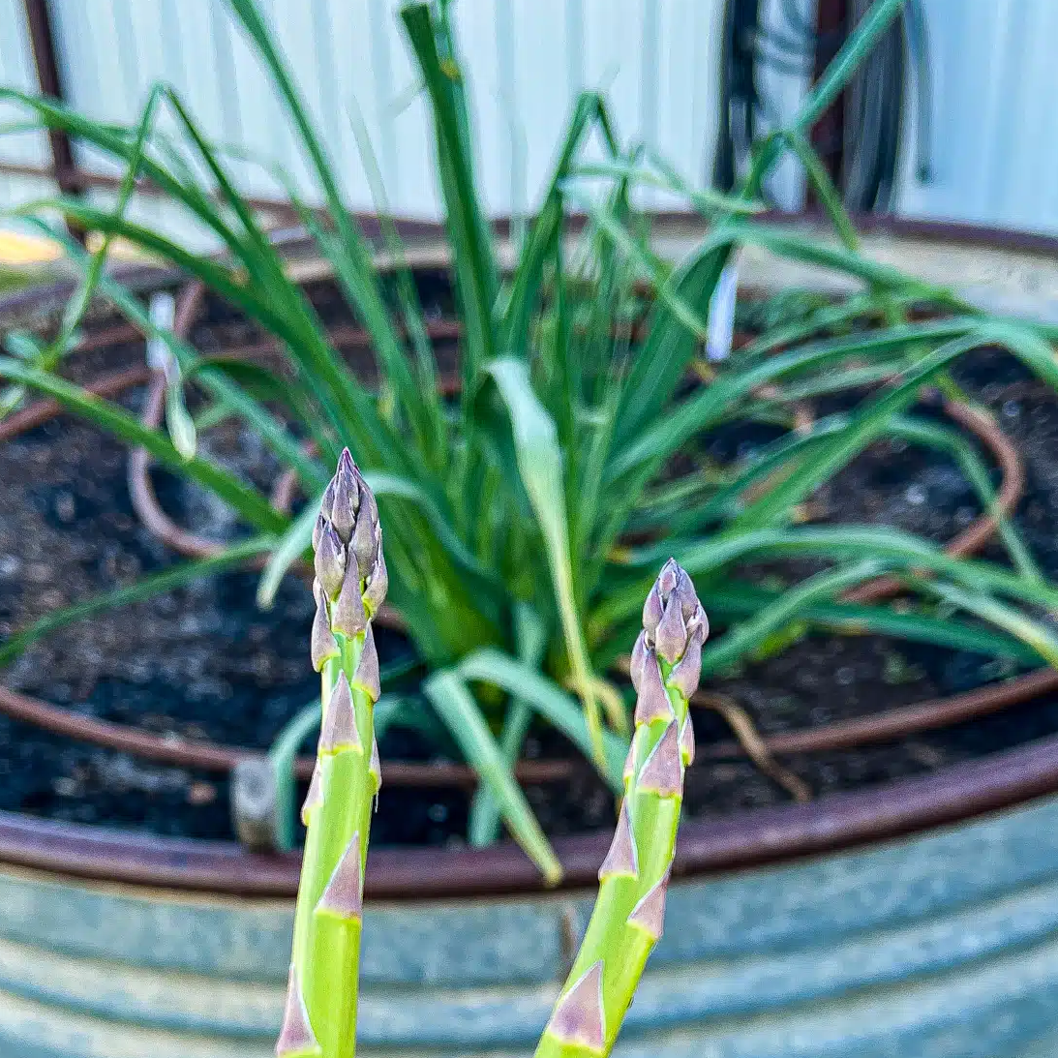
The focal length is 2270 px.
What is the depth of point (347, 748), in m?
0.247
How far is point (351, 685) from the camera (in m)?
0.249
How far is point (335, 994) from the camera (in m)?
0.248
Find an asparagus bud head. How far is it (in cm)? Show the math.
Pixel: (673, 630)
Edges: (673, 559), (677, 687)
Apparent size = √((677 - 673)² + (687 - 559)²) = 128 px
Actual size ≈ 1.5 cm
Depth = focal length · actual size / apparent size = 2270 · 1.5 / 128 = 26.6 cm
